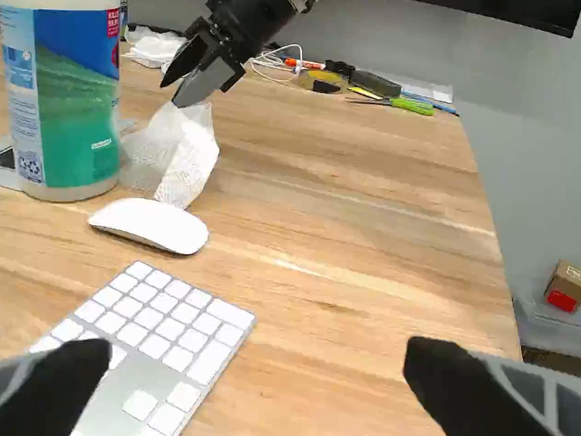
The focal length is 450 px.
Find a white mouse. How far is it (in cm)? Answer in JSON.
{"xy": [149, 221], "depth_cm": 40.4}
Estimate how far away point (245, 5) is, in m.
0.445
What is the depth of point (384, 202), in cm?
54.0
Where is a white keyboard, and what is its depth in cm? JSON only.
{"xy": [173, 335], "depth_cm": 30.6}
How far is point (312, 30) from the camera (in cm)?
122.8
